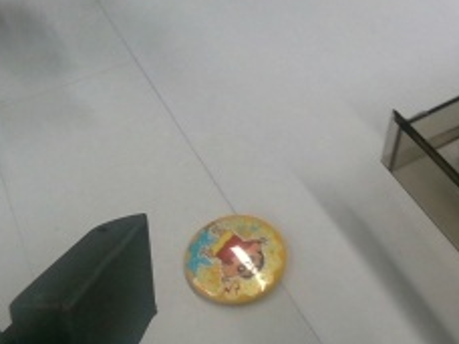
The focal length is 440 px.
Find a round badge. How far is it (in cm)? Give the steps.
Position in the image: (236, 248)
Endpoints: (186, 259), (284, 259)
Span in pixels = 284 - 186 = 98 px
Real span ≈ 4.3 cm
Distance = focal length * real span / span in pixels = 440 * 4.3 / 98 = 19.3 cm
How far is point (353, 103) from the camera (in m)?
0.250
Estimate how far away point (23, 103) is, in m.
0.249
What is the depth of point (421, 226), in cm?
20.5
